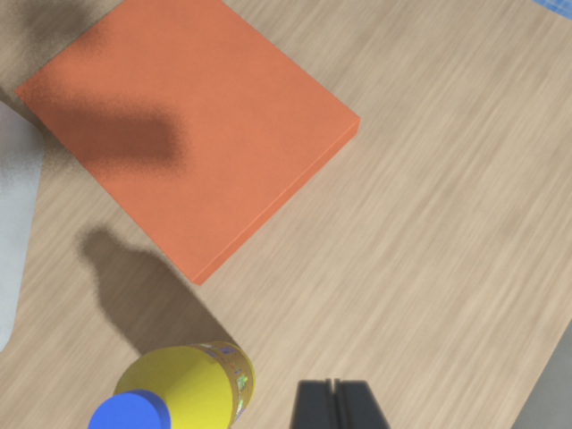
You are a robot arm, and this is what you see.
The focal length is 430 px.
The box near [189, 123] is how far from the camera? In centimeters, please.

37.5 centimetres

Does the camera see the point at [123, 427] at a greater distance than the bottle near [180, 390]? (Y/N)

N

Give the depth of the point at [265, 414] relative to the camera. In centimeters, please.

34.1 centimetres

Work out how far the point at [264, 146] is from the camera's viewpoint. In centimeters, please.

36.6 centimetres

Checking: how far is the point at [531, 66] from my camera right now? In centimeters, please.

40.7 centimetres

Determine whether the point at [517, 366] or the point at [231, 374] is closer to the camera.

the point at [231, 374]

